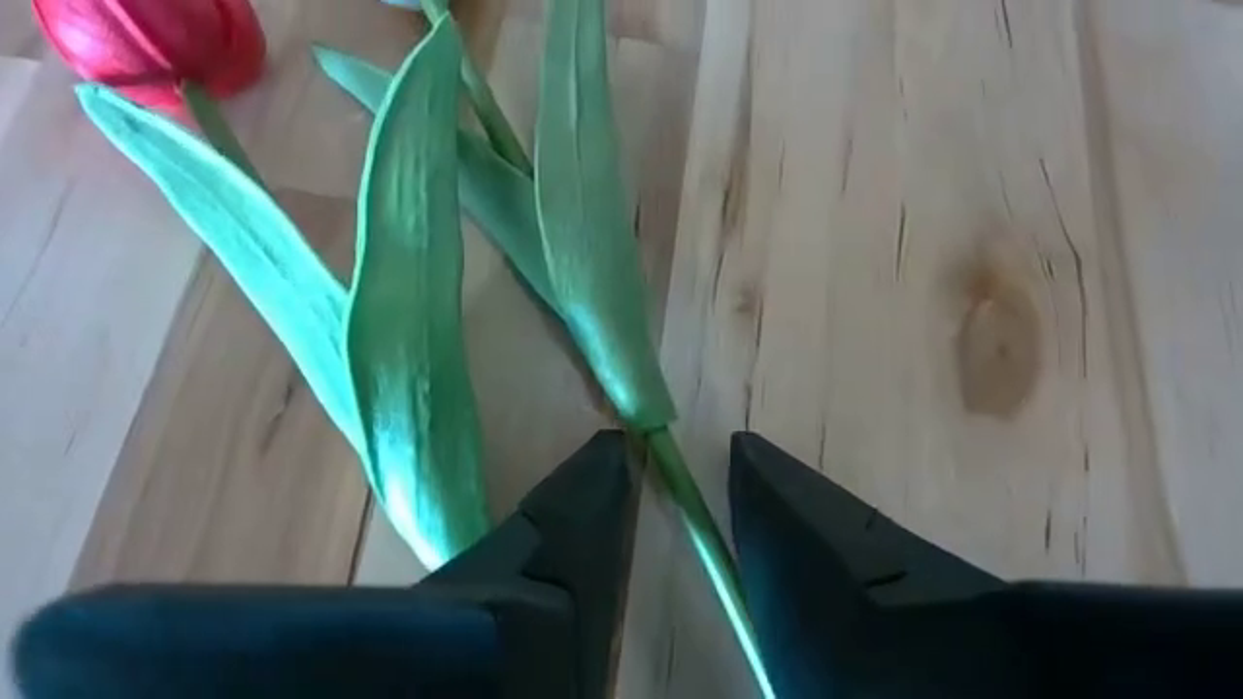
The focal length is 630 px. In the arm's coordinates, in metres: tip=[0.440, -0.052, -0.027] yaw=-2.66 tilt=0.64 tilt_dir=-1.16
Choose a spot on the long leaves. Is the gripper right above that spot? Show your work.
Long leaves: at (410, 331)
Where the gripper would land: (684, 464)
Offset right in the picture ≈ -0.040 m
Offset up in the picture ≈ 0.015 m
Picture right, in the arm's axes = (cos(yaw), sin(yaw)) = (cos(-2.66), sin(-2.66)) = (-0.886, -0.463)
Picture up, in the arm's axes = (-sin(yaw), cos(yaw)) = (0.463, -0.886)
Move = offset right · picture right + offset up · picture up = -0.040 · (-0.886, -0.463) + 0.015 · (0.463, -0.886) = (0.042, 0.005) m
Goal = tip + move = (0.440, -0.052) + (0.042, 0.005) = (0.482, -0.047) m
Length of the move = √(0.042² + 0.005²) = 0.042 m
Lined up (within 0.02 m)? 0.042 ≥ 0.02, so no
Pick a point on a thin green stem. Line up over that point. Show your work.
Thin green stem: at (694, 509)
Where the gripper would land: (684, 464)
Offset right in the picture ≈ -0.001 m
Offset up in the picture ≈ -0.008 m
Picture right, in the arm's axes = (cos(yaw), sin(yaw)) = (cos(-2.66), sin(-2.66)) = (-0.886, -0.463)
Picture up, in the arm's axes = (-sin(yaw), cos(yaw)) = (0.463, -0.886)
Move = offset right · picture right + offset up · picture up = -0.001 · (-0.886, -0.463) + (-0.008) · (0.463, -0.886) = (-0.003, 0.008) m
Goal = tip + move = (0.440, -0.052) + (-0.003, 0.008) = (0.437, -0.044) m
Length of the move = √((-0.003)² + 0.008²) = 0.009 m
Lined up before the move (within 0.02 m)? 0.009 < 0.02, so yes
